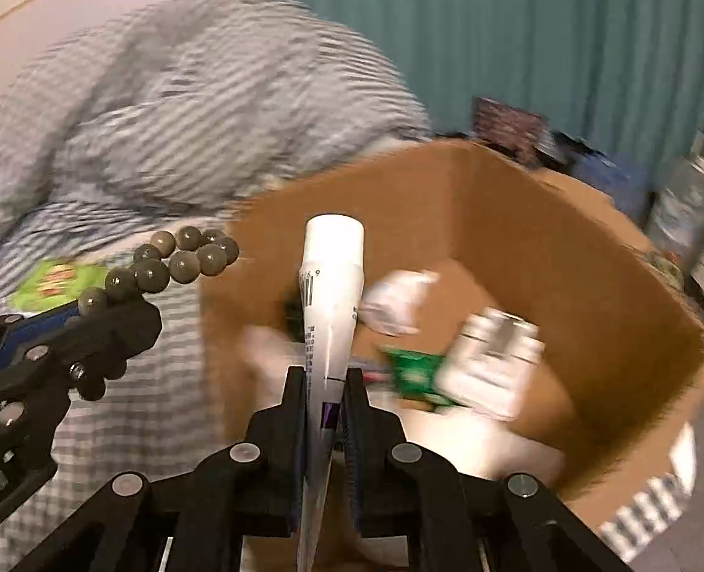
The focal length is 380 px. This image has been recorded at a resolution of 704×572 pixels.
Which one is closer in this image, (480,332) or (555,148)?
(480,332)

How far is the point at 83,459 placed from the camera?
288 millimetres

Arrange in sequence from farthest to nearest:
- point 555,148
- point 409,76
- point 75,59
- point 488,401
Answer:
1. point 555,148
2. point 409,76
3. point 75,59
4. point 488,401

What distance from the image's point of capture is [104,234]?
0.543m

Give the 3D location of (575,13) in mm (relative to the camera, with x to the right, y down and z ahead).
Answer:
(1239, -1440, 1391)

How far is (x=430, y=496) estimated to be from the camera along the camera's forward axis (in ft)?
0.224

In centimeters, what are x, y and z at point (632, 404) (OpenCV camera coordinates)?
(20.6, 8.6, 21.4)

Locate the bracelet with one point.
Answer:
(176, 264)

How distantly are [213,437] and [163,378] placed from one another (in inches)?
3.90

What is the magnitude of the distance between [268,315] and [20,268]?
0.500 meters

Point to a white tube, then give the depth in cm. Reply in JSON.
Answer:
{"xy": [330, 292], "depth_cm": 11.6}

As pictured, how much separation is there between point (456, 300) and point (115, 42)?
0.575 meters

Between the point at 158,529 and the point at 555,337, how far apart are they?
1.044 feet

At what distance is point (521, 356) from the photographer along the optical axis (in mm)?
296

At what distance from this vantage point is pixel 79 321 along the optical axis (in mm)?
96

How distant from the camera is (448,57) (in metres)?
1.490

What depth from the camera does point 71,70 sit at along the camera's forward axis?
1.200ft

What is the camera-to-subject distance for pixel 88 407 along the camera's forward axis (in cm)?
33.3

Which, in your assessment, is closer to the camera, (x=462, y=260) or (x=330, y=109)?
(x=462, y=260)

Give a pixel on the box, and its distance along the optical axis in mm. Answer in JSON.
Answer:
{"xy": [540, 237], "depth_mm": 278}
